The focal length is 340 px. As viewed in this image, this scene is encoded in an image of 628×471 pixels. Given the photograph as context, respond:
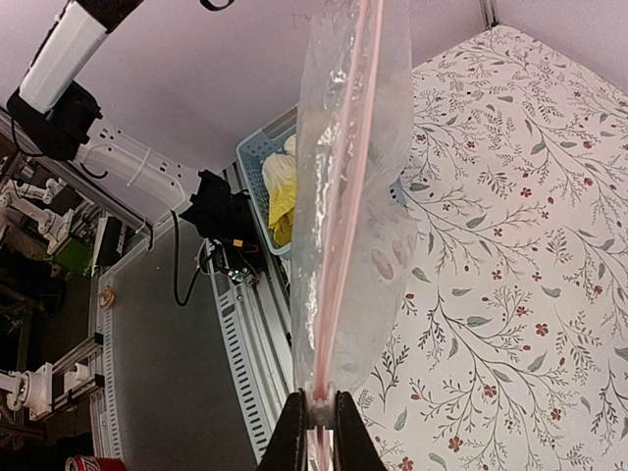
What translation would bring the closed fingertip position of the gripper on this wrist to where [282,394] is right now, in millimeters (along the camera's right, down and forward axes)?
(-48, 176, 343)

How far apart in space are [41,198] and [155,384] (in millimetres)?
902

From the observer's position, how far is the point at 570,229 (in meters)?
0.361

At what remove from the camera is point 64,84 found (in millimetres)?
283

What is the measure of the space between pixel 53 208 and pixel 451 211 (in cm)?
136.8

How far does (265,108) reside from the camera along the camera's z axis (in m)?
0.684

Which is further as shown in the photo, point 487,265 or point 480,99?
point 480,99

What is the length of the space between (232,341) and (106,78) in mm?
546

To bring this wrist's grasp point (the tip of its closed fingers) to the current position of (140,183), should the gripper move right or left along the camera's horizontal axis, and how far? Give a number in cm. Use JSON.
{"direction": "left", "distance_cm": 25.8}

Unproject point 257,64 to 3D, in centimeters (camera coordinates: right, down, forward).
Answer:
(-11.6, -34.1, 60.8)

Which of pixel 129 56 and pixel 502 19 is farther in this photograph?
pixel 502 19

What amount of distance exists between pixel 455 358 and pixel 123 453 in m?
0.640

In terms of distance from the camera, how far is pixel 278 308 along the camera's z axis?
507mm

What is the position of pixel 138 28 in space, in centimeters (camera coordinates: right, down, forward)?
(-32.2, -37.4, 47.2)

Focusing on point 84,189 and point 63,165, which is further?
point 84,189

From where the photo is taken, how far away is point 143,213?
0.746 meters

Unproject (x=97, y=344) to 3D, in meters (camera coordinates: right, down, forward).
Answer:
(-0.530, 0.270, 0.665)

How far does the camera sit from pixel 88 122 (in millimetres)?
369

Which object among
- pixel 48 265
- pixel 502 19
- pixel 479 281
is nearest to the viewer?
pixel 479 281

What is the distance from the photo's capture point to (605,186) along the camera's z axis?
1.164 ft

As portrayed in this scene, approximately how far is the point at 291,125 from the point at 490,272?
445 mm

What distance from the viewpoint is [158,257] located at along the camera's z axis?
71.7 centimetres

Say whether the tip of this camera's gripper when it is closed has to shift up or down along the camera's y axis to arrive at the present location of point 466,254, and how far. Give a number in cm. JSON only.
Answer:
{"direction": "up", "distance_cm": 2.4}

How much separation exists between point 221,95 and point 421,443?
0.688 meters

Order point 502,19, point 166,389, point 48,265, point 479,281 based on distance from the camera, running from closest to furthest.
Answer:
point 479,281 → point 166,389 → point 502,19 → point 48,265

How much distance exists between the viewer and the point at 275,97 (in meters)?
0.675

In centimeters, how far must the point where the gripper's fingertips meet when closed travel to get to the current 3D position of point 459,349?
33.4
